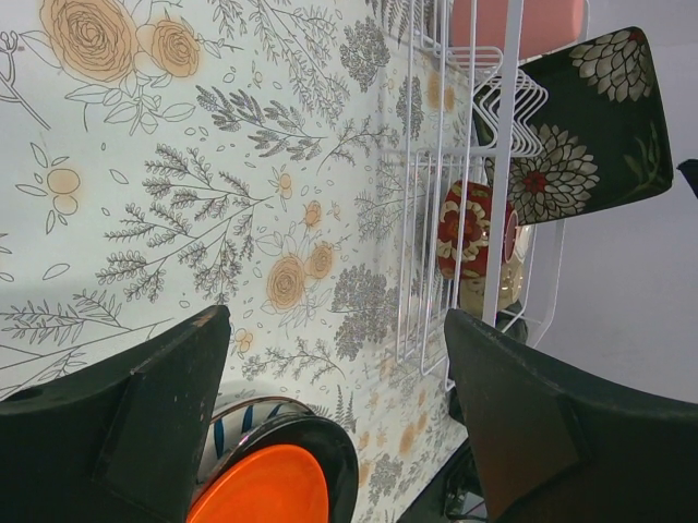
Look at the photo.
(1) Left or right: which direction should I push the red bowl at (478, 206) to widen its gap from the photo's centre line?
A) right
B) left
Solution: A)
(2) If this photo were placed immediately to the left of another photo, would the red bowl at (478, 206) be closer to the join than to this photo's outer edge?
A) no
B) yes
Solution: B)
